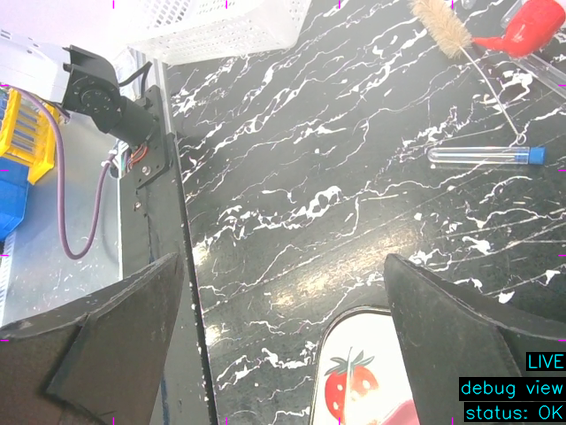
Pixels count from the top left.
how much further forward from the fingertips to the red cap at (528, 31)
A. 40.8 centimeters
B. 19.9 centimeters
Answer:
B.
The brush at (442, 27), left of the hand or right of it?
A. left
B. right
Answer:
B.
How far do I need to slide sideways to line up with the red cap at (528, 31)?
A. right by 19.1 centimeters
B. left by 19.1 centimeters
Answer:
A.
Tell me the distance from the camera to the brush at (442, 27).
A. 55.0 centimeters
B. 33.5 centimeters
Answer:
B.
